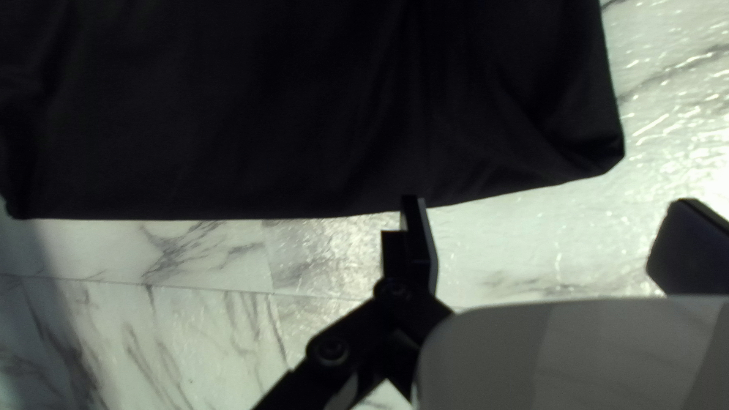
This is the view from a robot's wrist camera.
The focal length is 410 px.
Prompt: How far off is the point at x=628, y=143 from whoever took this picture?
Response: roughly 0.21 metres

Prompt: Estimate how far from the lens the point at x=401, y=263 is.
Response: roughly 0.11 metres

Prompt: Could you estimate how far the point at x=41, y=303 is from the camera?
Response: roughly 0.42 metres

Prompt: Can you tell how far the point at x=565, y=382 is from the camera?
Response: roughly 0.06 metres

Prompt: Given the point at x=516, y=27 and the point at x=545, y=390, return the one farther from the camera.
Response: the point at x=516, y=27

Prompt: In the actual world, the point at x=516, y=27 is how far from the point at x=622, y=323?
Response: roughly 0.18 metres

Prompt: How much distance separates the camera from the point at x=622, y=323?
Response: roughly 0.07 metres

